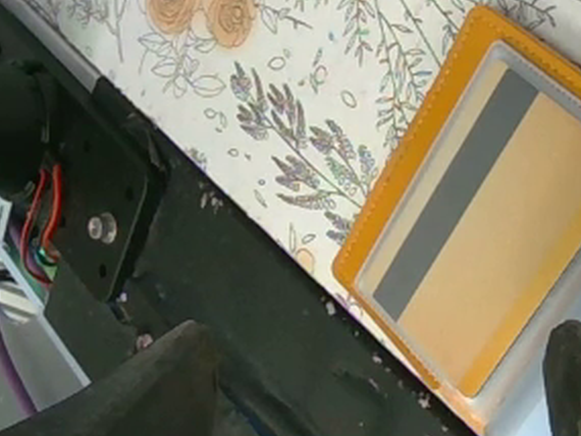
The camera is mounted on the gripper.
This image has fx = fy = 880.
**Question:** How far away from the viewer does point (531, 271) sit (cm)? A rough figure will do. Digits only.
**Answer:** 24

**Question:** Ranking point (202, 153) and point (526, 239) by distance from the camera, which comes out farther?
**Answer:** point (202, 153)

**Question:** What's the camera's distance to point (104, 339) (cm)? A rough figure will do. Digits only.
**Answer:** 41

